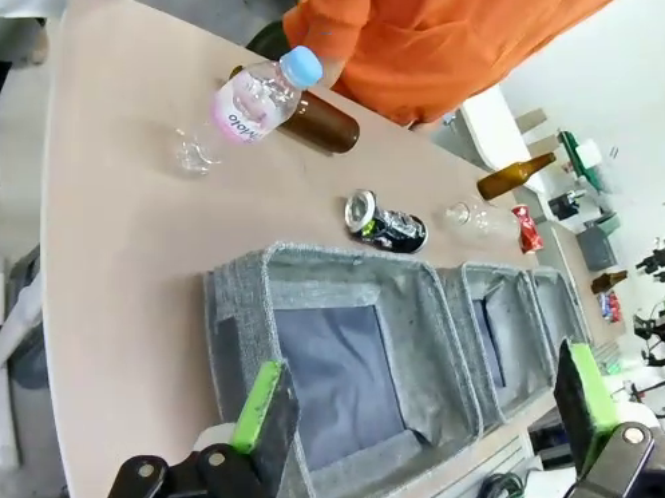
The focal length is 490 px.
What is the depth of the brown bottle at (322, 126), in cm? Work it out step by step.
Real size ≈ 5.6 cm
Endpoints: (312, 144), (334, 107)
Size in the image = √((334 − 312)² + (144 − 107)²) = 43 px
Distance = focal length × real size ÷ size in the image = 490 × 5.6 ÷ 43 = 63.8 cm
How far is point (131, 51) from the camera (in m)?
0.46
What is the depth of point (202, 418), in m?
0.36
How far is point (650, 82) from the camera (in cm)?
292.6
